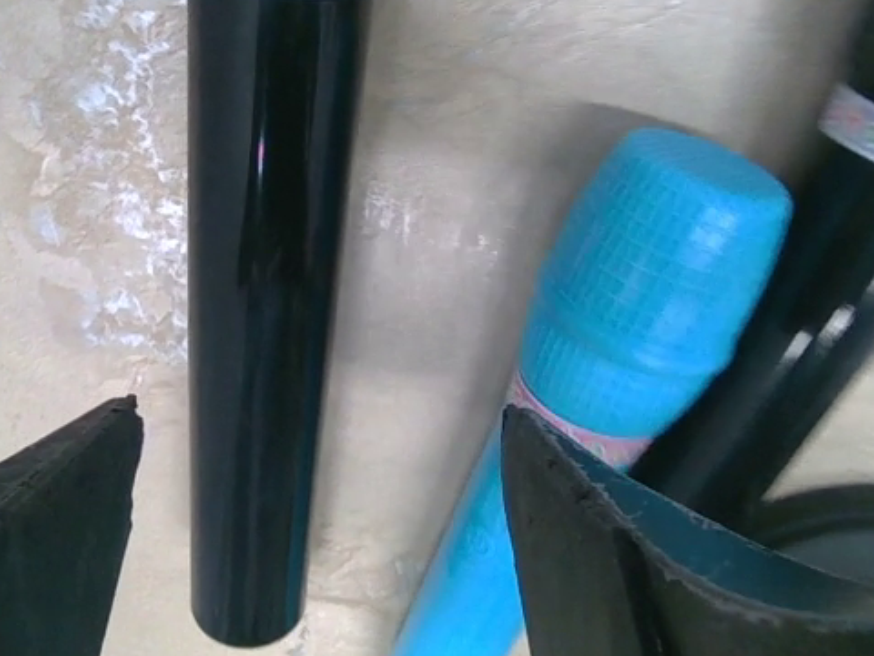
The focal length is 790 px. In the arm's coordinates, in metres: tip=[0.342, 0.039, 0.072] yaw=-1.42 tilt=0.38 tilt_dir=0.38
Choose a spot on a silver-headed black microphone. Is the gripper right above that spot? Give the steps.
Silver-headed black microphone: at (272, 301)
Going straight down, the gripper lands at: (341, 327)
Gap right in the image ≈ -0.013 m
Gap up in the image ≈ 0.011 m
Image right, in the arm's axes = (cos(yaw), sin(yaw)) = (cos(-1.42), sin(-1.42)) = (0.150, -0.989)
Image up, in the arm's axes = (-sin(yaw), cos(yaw)) = (0.989, 0.150)
Move = gap right × image right + gap up × image up = -0.013 × (0.150, -0.989) + 0.011 × (0.989, 0.150) = (0.009, 0.015) m
New position = tip + move = (0.342, 0.039) + (0.009, 0.015) = (0.351, 0.054) m
Length of the move = √(0.009² + 0.015²) = 0.017 m
Lined up (within 0.02 m)? 0.017 < 0.02, so yes
